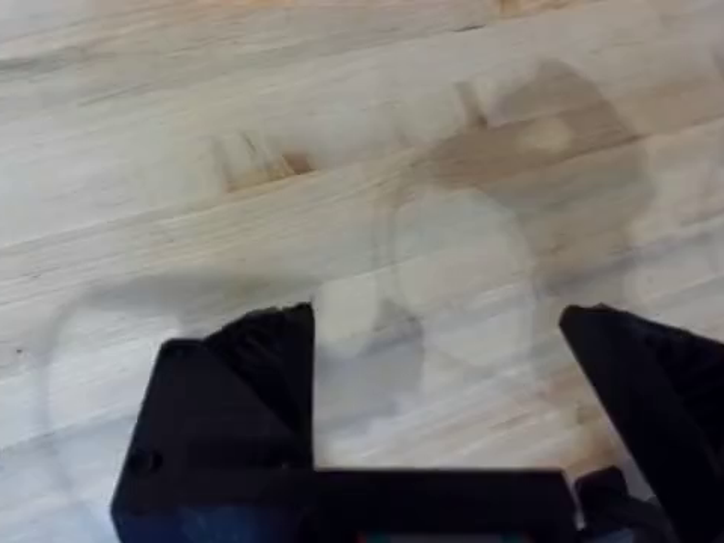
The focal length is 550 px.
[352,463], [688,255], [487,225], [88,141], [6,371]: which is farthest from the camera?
[688,255]

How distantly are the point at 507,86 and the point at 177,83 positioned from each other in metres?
0.288

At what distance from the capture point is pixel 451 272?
479 mm

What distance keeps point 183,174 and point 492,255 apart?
0.884ft

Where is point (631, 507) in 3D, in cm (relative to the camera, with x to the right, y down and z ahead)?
(22.0, 19.4, 47.0)

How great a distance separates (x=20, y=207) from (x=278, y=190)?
7.59 inches

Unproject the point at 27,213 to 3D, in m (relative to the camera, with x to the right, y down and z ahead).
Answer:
(-0.247, -0.043, 0.387)

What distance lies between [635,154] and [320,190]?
30.5cm

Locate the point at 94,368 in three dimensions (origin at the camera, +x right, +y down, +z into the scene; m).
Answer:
(-0.199, 0.072, 0.392)

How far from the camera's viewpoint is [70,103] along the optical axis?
401 millimetres

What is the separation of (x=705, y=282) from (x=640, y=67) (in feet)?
0.701

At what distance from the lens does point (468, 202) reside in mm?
488

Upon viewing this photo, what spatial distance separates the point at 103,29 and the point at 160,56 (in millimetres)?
47

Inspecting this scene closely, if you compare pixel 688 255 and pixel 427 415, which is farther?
pixel 688 255

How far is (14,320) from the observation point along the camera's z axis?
37.9cm

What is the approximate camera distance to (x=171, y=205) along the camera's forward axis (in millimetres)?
416

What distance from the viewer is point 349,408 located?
0.444 meters

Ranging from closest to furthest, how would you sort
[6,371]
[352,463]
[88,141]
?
[6,371] → [88,141] → [352,463]

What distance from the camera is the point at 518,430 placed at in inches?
19.10

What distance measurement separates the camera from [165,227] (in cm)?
41.4

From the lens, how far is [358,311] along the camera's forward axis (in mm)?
453

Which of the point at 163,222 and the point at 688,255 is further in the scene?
the point at 688,255

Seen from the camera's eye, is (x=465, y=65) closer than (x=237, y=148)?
No
